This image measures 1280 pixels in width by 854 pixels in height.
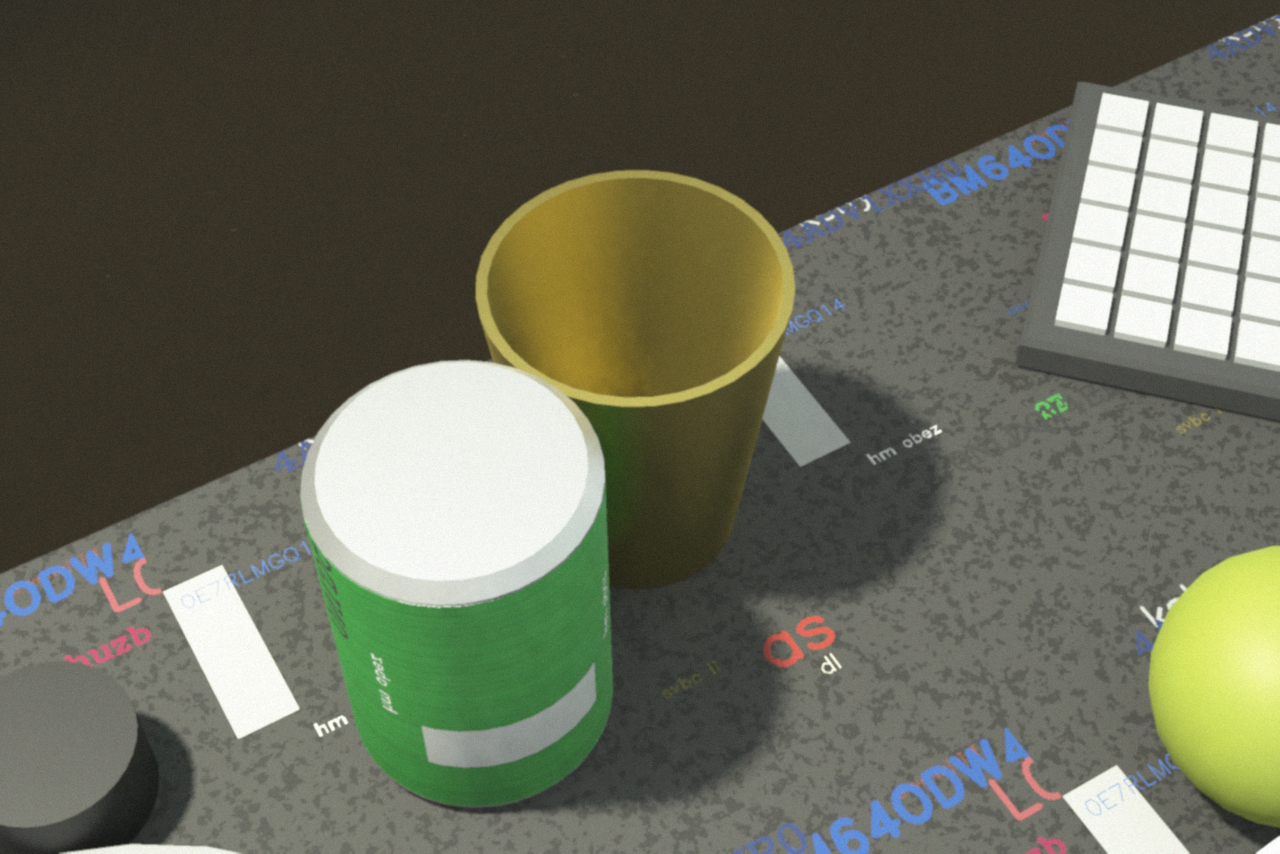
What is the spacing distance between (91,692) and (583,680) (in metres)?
0.135

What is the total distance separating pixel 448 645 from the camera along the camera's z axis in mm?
457

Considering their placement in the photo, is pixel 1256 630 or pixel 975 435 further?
pixel 975 435

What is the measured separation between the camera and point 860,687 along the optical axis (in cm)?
55.1

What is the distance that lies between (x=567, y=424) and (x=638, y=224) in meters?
0.095

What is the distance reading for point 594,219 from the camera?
541mm

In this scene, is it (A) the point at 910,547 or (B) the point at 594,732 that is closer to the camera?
(B) the point at 594,732

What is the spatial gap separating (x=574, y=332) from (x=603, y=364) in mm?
19

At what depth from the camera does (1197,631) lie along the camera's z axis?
0.495 m

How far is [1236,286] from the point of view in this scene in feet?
2.055

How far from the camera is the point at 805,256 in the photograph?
65.5cm

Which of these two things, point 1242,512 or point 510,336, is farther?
point 1242,512

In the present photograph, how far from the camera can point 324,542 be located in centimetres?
45.3

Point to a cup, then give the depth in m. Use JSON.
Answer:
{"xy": [648, 328], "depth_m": 0.572}

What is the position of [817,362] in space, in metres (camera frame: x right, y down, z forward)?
(0.058, -0.021, 0.626)

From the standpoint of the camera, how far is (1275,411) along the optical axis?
60.5 cm

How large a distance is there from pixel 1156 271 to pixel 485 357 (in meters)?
0.365

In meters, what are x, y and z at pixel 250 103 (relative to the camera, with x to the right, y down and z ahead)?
(-0.146, -0.122, 0.719)
